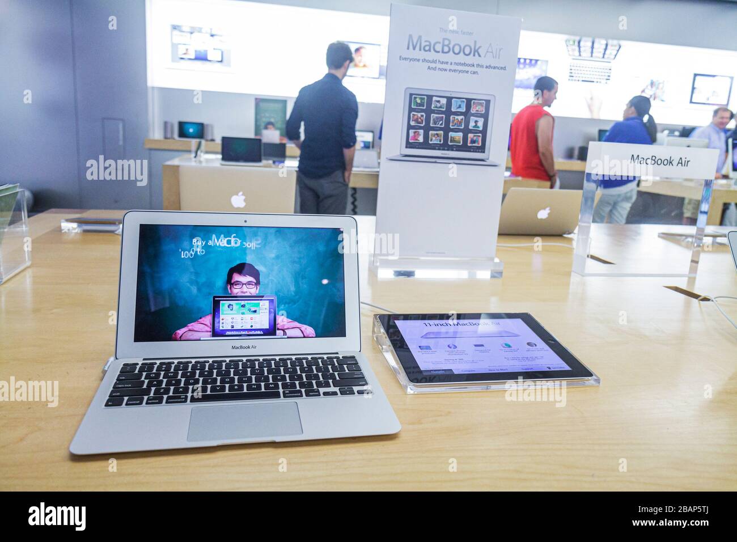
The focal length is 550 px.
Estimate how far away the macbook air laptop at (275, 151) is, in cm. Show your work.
Opposite edges: (262, 152), (286, 152)
Physical span ≈ 20.2 cm
Apparent span = 286 - 262 = 24 px
Distance from the camera = focal length × physical span / apparent span = 550 × 20.2 / 24 = 462.9 cm
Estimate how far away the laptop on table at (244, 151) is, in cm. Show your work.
Opposite edges: (220, 149), (262, 150)
Physical span ≈ 27.6 cm
Apparent span = √((262 - 220)² + (150 - 149)²) = 42 px
Distance from the camera = focal length × physical span / apparent span = 550 × 27.6 / 42 = 361.4 cm
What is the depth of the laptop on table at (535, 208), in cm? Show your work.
Opposite edges: (500, 211), (579, 215)
Physical span ≈ 29.9 cm
Apparent span = √((579 - 500)² + (215 - 211)²) = 79 px
Distance from the camera = focal length × physical span / apparent span = 550 × 29.9 / 79 = 208.2 cm
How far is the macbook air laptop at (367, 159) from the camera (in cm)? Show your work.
Opposite edges: (353, 161), (378, 161)
Physical span ≈ 20.5 cm
Apparent span = 378 - 353 = 25 px
Distance from the camera = focal length × physical span / apparent span = 550 × 20.5 / 25 = 451.0 cm
